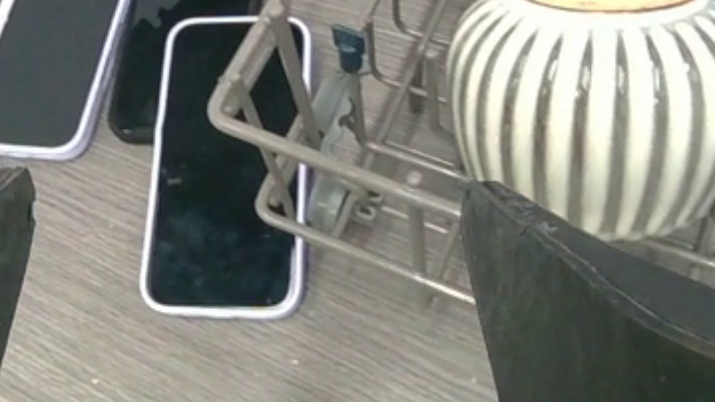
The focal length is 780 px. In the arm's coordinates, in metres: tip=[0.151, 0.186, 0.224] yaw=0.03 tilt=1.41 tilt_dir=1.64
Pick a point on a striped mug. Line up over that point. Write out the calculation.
Striped mug: at (606, 76)
Where the gripper would land: (362, 396)
Gap right in the image ≈ 0.090 m
Gap up in the image ≈ 0.063 m
Image right, in the arm's axes = (cos(yaw), sin(yaw)) = (cos(0.03), sin(0.03)) = (1.000, 0.030)
Image up, in the arm's axes = (-sin(yaw), cos(yaw)) = (-0.030, 1.000)
Move = gap right × image right + gap up × image up = 0.090 × (1.000, 0.030) + 0.063 × (-0.030, 1.000) = (0.088, 0.066) m
Goal = tip + move = (0.151, 0.186) + (0.088, 0.066) = (0.239, 0.252) m
Distance to move = √(0.088² + 0.066²) = 0.110 m
Lined up before moving (within 0.02 m)? 0.110 ≥ 0.02, so no
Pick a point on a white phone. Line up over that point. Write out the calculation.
White phone: at (40, 84)
Where the gripper would land: (362, 396)
Gap right in the image ≈ -0.165 m
Gap up in the image ≈ 0.165 m
Image right, in the arm's axes = (cos(yaw), sin(yaw)) = (cos(0.03), sin(0.03)) = (1.000, 0.030)
Image up, in the arm's axes = (-sin(yaw), cos(yaw)) = (-0.030, 1.000)
Move = gap right × image right + gap up × image up = -0.165 × (1.000, 0.030) + 0.165 × (-0.030, 1.000) = (-0.170, 0.160) m
Goal = tip + move = (0.151, 0.186) + (-0.170, 0.160) = (-0.019, 0.346) m
Distance to move = √((-0.170)² + 0.160²) = 0.233 m
Lined up before moving (within 0.02 m)? 0.233 ≥ 0.02, so no
